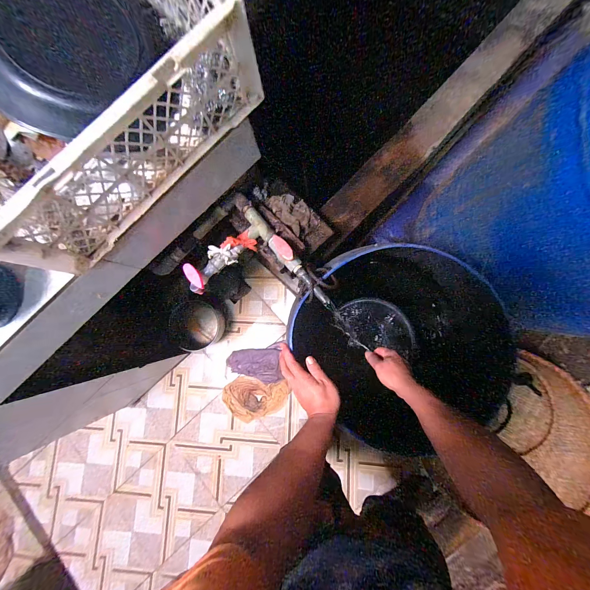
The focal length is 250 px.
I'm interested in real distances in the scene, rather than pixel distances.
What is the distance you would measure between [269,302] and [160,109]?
103.1cm

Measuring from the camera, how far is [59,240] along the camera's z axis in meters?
0.341

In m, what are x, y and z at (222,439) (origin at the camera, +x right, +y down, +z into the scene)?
(-0.354, 0.708, 1.225)

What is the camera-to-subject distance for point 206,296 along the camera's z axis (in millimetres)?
1226

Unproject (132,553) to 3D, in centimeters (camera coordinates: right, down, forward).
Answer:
(-74.3, 118.2, 114.5)

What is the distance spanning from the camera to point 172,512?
46.76 inches

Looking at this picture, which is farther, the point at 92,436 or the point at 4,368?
the point at 92,436

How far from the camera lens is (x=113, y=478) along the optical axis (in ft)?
4.067

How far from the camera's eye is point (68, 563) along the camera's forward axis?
1136mm

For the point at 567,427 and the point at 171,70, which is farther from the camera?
the point at 567,427

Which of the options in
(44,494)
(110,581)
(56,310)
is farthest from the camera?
(44,494)

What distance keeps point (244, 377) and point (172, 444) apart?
0.483m

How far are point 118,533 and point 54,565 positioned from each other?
0.260 meters

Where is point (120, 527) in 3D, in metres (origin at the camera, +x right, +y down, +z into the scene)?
(-0.825, 1.098, 1.182)

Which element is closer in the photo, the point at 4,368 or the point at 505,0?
the point at 4,368

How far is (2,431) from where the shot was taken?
2.081ft

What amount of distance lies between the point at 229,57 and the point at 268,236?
0.899 feet

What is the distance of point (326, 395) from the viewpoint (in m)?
0.463

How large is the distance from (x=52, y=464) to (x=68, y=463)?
0.234ft

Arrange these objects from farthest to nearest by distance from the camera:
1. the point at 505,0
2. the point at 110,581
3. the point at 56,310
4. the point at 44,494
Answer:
the point at 44,494 → the point at 110,581 → the point at 505,0 → the point at 56,310

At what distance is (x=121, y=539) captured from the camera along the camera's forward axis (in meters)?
1.167

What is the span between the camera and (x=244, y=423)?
48.80 inches

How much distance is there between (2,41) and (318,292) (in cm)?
54.2
